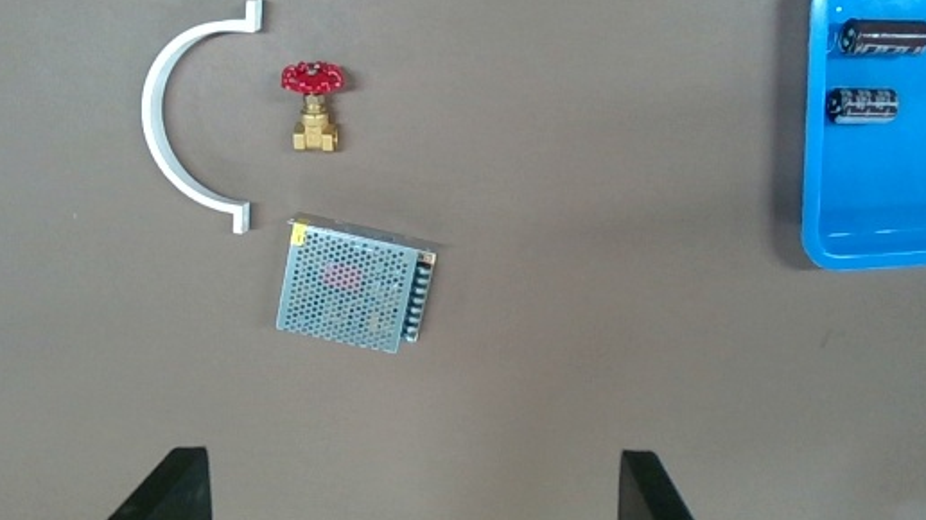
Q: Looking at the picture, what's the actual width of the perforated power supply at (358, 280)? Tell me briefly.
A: Close to 12.5 cm.
